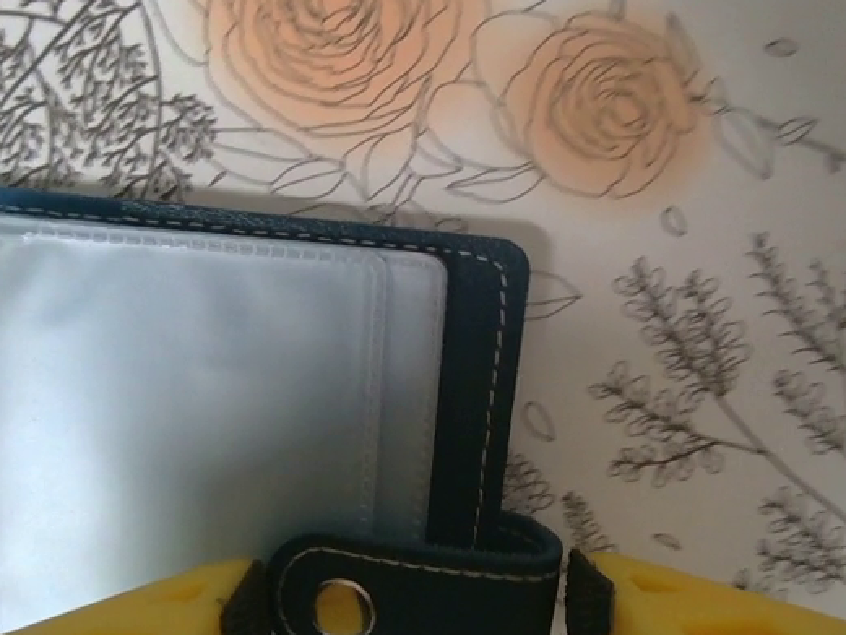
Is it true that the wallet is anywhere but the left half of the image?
no
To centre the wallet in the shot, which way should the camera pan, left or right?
left
